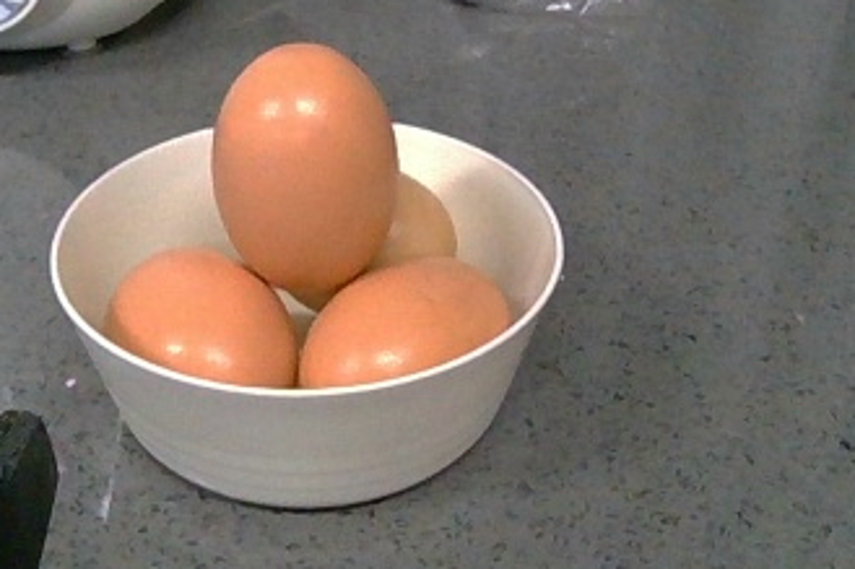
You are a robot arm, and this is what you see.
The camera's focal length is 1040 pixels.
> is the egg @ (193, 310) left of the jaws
yep
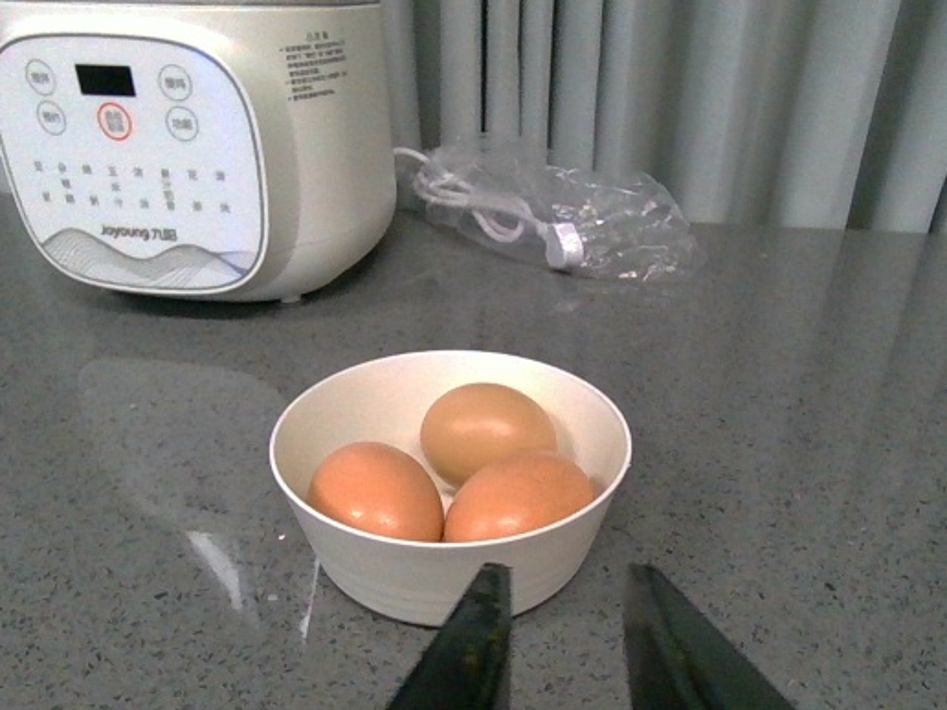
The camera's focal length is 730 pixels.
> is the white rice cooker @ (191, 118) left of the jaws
yep
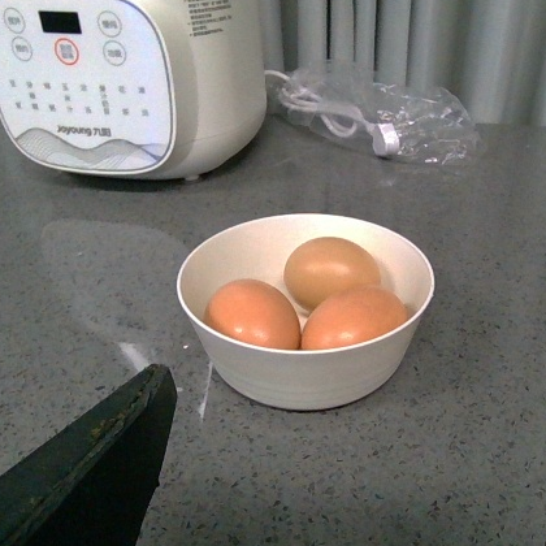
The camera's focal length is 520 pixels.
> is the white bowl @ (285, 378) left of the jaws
yep
